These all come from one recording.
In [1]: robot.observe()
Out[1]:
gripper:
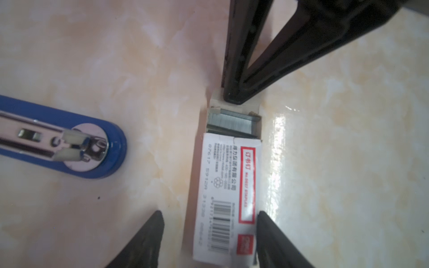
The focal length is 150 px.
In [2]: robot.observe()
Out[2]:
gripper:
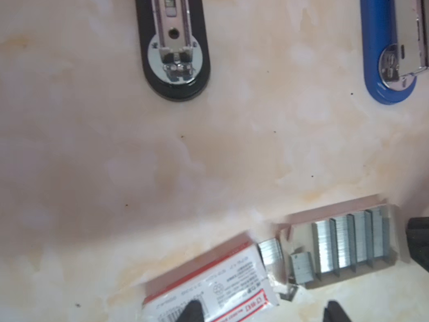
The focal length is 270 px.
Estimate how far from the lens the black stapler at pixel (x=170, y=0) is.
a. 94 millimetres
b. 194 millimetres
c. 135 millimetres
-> c. 135 millimetres
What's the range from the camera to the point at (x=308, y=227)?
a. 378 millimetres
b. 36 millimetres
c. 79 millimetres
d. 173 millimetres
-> d. 173 millimetres
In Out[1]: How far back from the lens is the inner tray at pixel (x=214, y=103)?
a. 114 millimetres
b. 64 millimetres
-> a. 114 millimetres
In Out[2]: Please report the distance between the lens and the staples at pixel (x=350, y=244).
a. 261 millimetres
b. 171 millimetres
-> b. 171 millimetres
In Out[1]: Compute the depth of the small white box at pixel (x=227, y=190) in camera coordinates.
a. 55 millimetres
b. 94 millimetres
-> b. 94 millimetres
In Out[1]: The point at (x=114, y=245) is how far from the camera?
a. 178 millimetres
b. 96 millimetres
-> b. 96 millimetres
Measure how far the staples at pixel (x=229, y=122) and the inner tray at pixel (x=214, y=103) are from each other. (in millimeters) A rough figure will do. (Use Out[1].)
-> 17 millimetres.
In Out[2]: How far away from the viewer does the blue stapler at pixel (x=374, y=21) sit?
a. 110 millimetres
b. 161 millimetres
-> b. 161 millimetres
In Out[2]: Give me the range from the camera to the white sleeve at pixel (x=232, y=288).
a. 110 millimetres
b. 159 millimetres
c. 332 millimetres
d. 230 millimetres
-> b. 159 millimetres
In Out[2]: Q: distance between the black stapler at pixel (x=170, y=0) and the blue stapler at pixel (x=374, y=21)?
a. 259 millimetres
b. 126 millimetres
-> b. 126 millimetres
